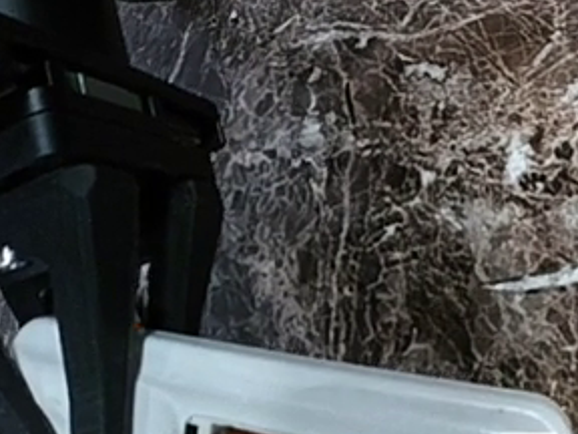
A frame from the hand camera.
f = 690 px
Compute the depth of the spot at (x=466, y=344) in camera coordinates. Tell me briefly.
The distance from the camera to the spot at (x=466, y=344) is 19.8 cm.
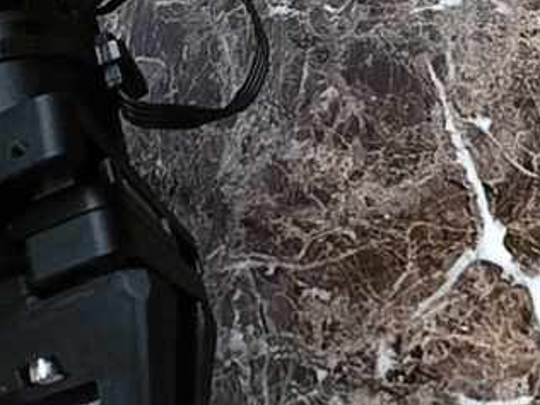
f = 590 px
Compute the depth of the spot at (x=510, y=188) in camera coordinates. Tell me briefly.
The distance from the camera to the spot at (x=510, y=188) is 23.2 cm.
